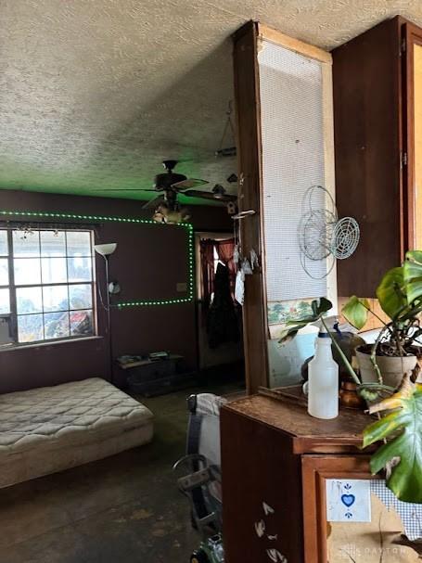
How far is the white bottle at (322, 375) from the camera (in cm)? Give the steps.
Edges: (323, 332), (322, 419)
Physical size ~ 23.4 cm
Size in the image = sqrt((323 - 322)**2 + (419 - 332)**2) = 87 px
Focal length ~ 370 px
Distance from the camera = focal length * physical size / size in the image = 370 * 23.4 / 87 = 99.5 cm
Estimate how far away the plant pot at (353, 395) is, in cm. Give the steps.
Edges: (350, 380), (350, 408)
Physical size ~ 8.1 cm
Size in the image = 408 - 380 = 28 px
Distance from the camera = focal length * physical size / size in the image = 370 * 8.1 / 28 = 107.0 cm
